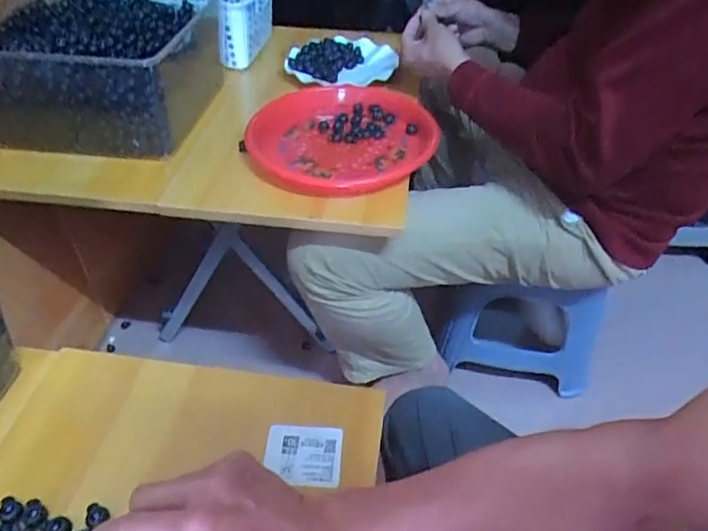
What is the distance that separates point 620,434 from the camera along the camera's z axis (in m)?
0.368

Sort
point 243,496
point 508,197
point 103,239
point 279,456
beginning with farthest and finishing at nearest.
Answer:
point 103,239, point 508,197, point 279,456, point 243,496

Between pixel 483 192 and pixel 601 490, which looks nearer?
pixel 601 490

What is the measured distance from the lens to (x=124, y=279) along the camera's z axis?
107.2 centimetres

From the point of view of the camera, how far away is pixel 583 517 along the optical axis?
35.4 centimetres

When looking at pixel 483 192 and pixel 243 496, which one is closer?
pixel 243 496

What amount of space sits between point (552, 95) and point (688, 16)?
19.2cm

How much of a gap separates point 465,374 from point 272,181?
61.0 cm

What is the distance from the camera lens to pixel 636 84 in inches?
23.14

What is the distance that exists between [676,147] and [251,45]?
25.87 inches

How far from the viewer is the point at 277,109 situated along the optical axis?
80.0 cm

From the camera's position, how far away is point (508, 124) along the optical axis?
0.744 m

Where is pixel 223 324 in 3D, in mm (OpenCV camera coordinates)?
(-274, 124, 1128)

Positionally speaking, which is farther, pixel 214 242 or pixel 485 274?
pixel 214 242

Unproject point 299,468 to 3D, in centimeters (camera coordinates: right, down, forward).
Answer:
(-4.2, 15.5, 41.3)

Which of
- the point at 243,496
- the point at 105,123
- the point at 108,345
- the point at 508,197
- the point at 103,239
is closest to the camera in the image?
the point at 243,496

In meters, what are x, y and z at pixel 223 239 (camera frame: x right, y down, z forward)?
(-0.233, -0.046, 0.960)

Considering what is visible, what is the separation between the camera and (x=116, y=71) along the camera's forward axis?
2.056 ft

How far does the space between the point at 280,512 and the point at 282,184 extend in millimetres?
424

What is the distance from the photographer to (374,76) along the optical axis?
86.3 cm

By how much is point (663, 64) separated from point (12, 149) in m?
0.809

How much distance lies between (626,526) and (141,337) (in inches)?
38.55

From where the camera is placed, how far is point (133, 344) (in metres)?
1.108
